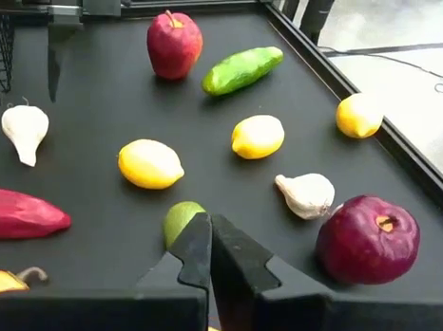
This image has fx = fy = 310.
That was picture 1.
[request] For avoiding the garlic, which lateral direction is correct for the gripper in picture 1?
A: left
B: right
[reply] A: left
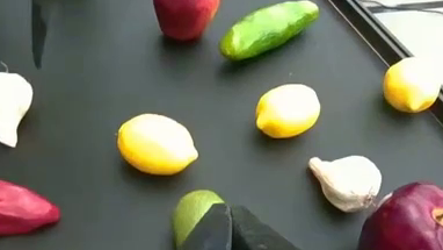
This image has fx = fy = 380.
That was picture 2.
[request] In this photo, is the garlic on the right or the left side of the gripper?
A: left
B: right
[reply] B: right
